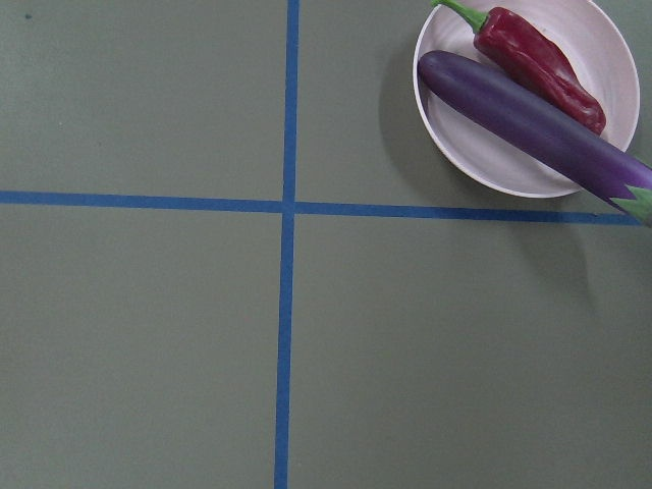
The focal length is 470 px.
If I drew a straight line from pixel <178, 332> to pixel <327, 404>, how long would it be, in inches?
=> 5.1
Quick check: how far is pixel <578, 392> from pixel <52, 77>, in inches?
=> 19.7
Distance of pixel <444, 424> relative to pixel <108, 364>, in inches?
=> 10.4
